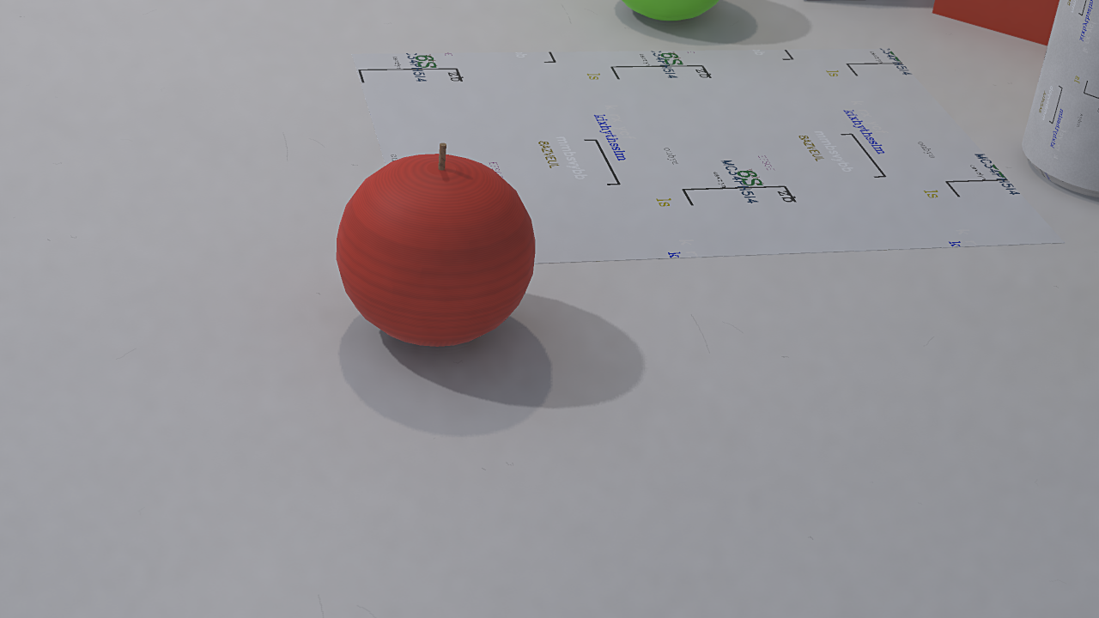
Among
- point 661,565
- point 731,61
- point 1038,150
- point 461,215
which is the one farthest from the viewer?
point 731,61

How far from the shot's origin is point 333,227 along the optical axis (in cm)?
74.4

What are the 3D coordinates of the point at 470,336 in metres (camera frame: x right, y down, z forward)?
(-0.030, 0.010, 0.655)

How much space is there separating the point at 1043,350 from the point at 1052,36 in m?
0.188

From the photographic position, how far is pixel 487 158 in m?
0.809

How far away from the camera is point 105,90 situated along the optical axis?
83.2cm

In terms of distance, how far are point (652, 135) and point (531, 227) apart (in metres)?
0.200

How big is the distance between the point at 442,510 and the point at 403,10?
42.4 cm

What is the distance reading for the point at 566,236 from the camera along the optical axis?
75.5 cm

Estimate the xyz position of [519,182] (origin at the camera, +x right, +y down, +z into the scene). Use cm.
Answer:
(-1.4, -5.8, 79.2)

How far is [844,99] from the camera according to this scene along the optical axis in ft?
2.950

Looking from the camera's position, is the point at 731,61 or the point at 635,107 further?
the point at 731,61

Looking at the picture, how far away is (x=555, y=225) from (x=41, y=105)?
0.826 feet

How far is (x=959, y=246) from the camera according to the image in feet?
2.555

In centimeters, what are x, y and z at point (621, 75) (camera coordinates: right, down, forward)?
(3.7, -12.0, 89.9)

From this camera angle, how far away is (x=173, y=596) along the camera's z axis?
544 millimetres

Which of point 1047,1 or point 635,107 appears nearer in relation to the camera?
point 635,107

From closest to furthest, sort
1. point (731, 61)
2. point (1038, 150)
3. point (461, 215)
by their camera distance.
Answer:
point (461, 215) < point (1038, 150) < point (731, 61)

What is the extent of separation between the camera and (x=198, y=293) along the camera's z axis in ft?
2.266

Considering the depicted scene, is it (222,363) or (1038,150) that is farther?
(1038,150)

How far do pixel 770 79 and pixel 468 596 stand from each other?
43.8cm

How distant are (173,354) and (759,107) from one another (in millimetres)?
357

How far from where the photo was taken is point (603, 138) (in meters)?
0.837
